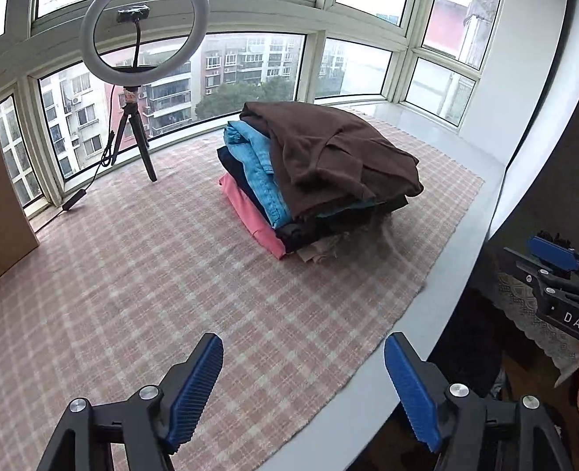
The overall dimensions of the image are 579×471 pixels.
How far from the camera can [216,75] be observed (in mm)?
705

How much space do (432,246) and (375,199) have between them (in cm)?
20.0

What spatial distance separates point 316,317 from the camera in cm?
35.3

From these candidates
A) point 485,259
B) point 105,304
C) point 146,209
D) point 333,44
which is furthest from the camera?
point 333,44

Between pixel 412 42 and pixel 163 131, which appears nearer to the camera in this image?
pixel 163 131

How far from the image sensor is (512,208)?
0.50 meters

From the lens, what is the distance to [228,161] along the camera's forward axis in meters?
0.46

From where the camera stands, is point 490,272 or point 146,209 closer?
point 146,209

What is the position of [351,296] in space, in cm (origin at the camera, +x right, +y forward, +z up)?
(9.1, 38.2, -8.9)

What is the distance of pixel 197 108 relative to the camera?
73.6 centimetres

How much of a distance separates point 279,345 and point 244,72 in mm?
826

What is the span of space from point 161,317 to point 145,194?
0.978 feet

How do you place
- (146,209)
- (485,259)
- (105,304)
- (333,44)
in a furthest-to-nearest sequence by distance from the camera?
(333,44) > (485,259) > (146,209) > (105,304)

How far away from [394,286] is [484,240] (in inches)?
13.50

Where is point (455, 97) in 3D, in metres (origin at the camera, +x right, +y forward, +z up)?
(0.936, 1.214, 0.834)

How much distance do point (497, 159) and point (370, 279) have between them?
4.239 ft

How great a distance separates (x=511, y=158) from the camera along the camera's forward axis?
3.310ft

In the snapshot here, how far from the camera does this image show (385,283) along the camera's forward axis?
0.41 m

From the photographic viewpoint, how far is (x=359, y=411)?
0.859 ft

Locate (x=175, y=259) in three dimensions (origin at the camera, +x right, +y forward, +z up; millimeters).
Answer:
(-180, 399, -34)

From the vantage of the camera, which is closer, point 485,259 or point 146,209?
point 146,209

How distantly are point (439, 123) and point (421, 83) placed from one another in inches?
11.36

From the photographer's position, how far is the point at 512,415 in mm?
47
